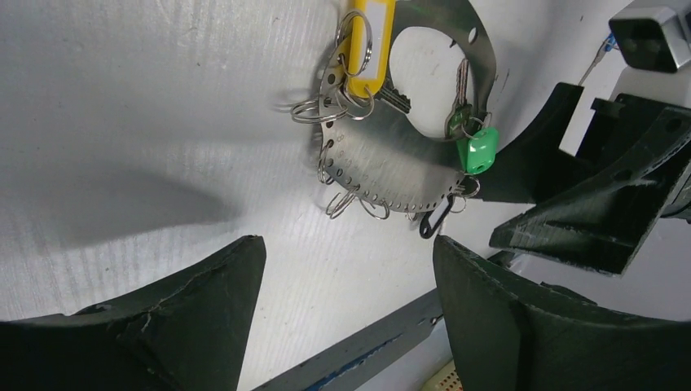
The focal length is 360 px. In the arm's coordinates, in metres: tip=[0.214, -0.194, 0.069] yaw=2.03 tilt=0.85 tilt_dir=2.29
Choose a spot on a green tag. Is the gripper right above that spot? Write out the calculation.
Green tag: pixel (476, 150)
Where the gripper would land: (286, 201)
Gap right in the image ≈ 0.143 m
Gap up in the image ≈ -0.023 m (as if seen from straight overhead; perspective puts the point's pixel above the landing spot)
Image right, in the arm's axes = (cos(yaw), sin(yaw)) = (cos(2.03), sin(2.03)) = (-0.443, 0.896)
Image up, in the arm's axes = (-sin(yaw), cos(yaw)) = (-0.896, -0.443)
Move = gap right · image right + gap up · image up = 0.143 · (-0.443, 0.896) + (-0.023) · (-0.896, -0.443) = (-0.043, 0.138) m
New position = tip + move = (0.214, -0.194) + (-0.043, 0.138) = (0.171, -0.056) m
Length of the move = √((-0.043)² + 0.138²) = 0.145 m
Lined up (within 0.02 m)? 0.145 ≥ 0.02, so no
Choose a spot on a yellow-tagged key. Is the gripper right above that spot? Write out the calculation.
Yellow-tagged key: pixel (372, 77)
Where the gripper would land: (286, 201)
Gap right in the image ≈ 0.049 m
Gap up in the image ≈ 0.049 m
Image right, in the arm's axes = (cos(yaw), sin(yaw)) = (cos(2.03), sin(2.03)) = (-0.443, 0.896)
Image up, in the arm's axes = (-sin(yaw), cos(yaw)) = (-0.896, -0.443)
Move = gap right · image right + gap up · image up = 0.049 · (-0.443, 0.896) + 0.049 · (-0.896, -0.443) = (-0.066, 0.022) m
New position = tip + move = (0.214, -0.194) + (-0.066, 0.022) = (0.148, -0.172) m
Length of the move = √((-0.066)² + 0.022²) = 0.070 m
Lined up (within 0.02 m)? 0.070 ≥ 0.02, so no
